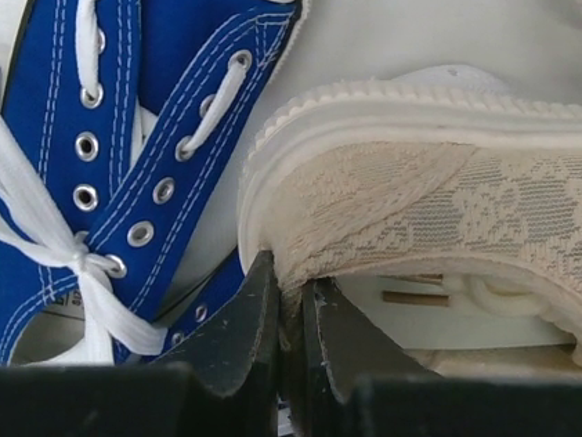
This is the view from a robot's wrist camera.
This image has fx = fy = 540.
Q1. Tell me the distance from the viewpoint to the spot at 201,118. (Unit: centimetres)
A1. 17.7 centimeters.

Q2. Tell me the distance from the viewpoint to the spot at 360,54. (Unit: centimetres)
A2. 22.2 centimeters.

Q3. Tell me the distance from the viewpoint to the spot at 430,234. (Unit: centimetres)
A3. 11.9 centimeters.

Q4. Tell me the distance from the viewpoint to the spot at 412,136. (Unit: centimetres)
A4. 12.8 centimeters.

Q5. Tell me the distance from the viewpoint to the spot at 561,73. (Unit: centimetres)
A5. 23.4 centimeters.

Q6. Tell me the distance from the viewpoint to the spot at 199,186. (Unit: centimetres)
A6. 19.3 centimeters.

